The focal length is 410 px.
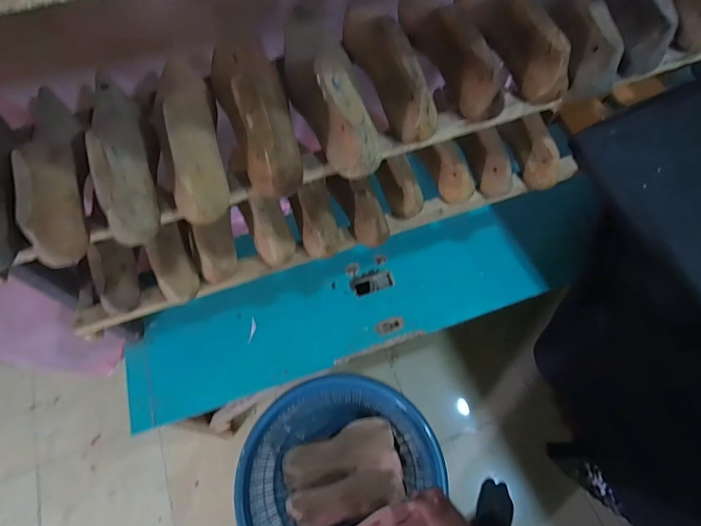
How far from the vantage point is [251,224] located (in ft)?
2.143

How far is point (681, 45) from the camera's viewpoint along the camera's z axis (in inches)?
20.32

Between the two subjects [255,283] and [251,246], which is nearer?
[251,246]

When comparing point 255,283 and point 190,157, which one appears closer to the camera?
point 190,157

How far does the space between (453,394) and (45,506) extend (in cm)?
138.6

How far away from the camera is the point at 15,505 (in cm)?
134.8

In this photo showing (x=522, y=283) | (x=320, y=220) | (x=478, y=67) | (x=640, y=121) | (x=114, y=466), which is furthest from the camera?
(x=114, y=466)

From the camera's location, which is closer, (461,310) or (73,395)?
(461,310)

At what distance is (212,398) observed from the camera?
0.851 m

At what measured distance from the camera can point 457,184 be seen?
642 millimetres

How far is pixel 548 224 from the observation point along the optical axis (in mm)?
849

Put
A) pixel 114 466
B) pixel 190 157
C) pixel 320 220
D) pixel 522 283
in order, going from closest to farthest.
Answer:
pixel 190 157
pixel 320 220
pixel 522 283
pixel 114 466

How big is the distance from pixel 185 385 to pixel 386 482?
0.460 meters

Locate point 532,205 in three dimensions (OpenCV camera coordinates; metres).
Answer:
(0.382, -0.120, 0.855)

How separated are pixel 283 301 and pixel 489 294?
1.461 ft

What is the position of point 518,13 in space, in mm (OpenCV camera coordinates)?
(197, -293, 476)

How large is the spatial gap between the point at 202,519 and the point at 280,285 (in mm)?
906

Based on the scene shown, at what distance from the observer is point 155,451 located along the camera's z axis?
1.366 metres

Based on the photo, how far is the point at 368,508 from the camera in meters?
0.841

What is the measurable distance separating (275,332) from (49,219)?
20.30 inches

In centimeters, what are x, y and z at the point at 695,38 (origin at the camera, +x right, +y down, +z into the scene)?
(42.8, -27.8, 50.1)

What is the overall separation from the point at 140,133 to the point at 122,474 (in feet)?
4.340

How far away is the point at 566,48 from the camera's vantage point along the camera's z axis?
1.457ft
